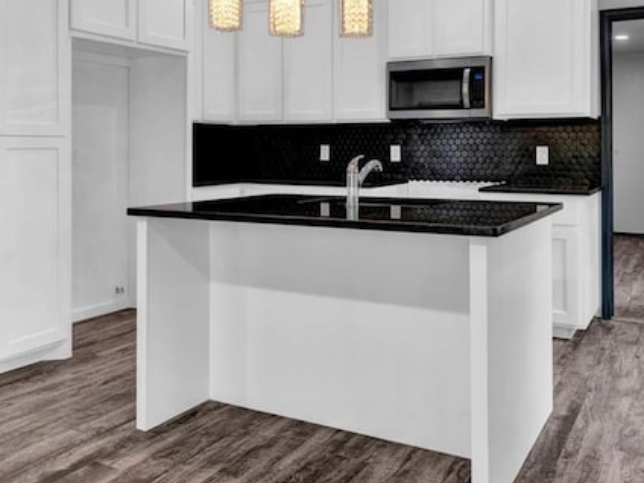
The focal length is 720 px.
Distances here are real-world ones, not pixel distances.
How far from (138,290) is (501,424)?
4.97 ft

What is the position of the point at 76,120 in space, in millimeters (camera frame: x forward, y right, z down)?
(4751, -1660, -817)

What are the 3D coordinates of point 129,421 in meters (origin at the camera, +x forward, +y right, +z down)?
(3.12, -0.84, 0.78)

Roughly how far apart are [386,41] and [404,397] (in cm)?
315

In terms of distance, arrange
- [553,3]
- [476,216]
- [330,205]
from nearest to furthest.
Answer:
1. [476,216]
2. [330,205]
3. [553,3]

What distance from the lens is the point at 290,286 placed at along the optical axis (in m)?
3.08

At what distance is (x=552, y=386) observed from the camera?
11.1ft

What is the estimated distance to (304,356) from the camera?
309cm

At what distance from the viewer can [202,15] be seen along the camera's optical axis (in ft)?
17.3

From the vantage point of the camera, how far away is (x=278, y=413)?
3.20 meters

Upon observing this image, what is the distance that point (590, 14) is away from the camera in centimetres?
462

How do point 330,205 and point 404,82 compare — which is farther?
point 404,82

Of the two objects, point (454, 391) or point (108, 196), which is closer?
point (454, 391)

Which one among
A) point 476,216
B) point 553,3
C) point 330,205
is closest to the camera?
point 476,216

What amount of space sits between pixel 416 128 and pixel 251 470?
3.65 m

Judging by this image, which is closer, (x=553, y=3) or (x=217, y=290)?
(x=217, y=290)

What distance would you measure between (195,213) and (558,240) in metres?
2.72

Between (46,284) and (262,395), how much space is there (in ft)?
4.76

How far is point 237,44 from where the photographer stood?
19.0ft

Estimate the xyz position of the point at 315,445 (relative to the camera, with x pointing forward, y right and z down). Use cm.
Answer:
(290, -3, 81)

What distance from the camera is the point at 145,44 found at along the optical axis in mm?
4417

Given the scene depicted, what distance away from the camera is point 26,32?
11.8ft

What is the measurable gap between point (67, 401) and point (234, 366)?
821mm
